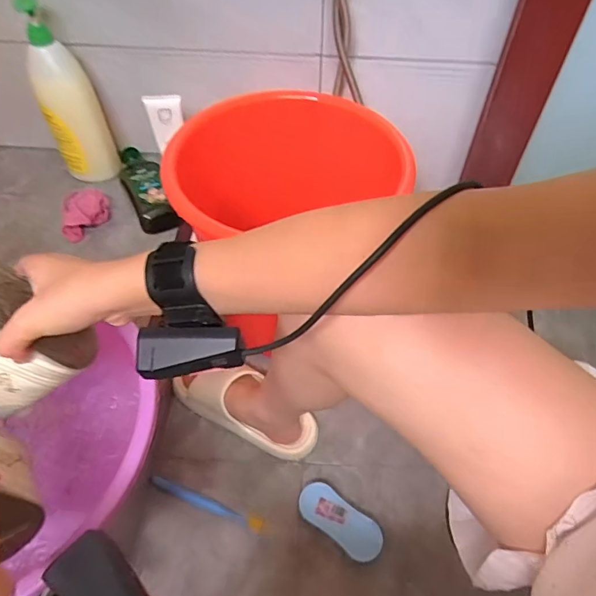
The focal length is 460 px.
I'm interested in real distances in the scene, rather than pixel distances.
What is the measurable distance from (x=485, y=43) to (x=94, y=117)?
0.776 m

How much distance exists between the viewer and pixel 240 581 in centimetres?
62.7

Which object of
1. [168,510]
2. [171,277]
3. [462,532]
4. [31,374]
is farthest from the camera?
[168,510]

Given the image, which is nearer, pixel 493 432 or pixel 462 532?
pixel 493 432

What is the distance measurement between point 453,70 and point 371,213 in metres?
0.592

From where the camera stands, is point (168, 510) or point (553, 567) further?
point (168, 510)

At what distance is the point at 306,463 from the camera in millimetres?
723

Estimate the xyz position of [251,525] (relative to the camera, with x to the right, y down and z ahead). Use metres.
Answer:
(-0.066, 0.328, 0.671)

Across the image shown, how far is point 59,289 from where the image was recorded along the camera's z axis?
0.334 metres

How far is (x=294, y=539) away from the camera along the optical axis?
2.166 feet

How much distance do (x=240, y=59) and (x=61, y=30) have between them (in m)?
0.279

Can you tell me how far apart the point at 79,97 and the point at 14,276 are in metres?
0.457

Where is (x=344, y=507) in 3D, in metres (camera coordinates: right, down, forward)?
(0.068, 0.298, 0.656)

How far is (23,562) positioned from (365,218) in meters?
0.462

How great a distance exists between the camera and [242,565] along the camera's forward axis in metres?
0.639

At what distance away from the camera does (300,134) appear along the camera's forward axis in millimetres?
736

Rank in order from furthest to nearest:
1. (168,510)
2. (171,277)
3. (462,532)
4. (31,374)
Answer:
(168,510) → (462,532) → (31,374) → (171,277)

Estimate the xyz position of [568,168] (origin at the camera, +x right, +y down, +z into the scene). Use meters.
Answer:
(0.439, -0.209, 0.716)

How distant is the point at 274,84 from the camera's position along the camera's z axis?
79.0 cm

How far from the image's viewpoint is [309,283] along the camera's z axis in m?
0.286

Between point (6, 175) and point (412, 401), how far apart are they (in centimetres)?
86.4

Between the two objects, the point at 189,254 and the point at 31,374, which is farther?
the point at 31,374

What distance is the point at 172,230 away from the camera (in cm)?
77.8
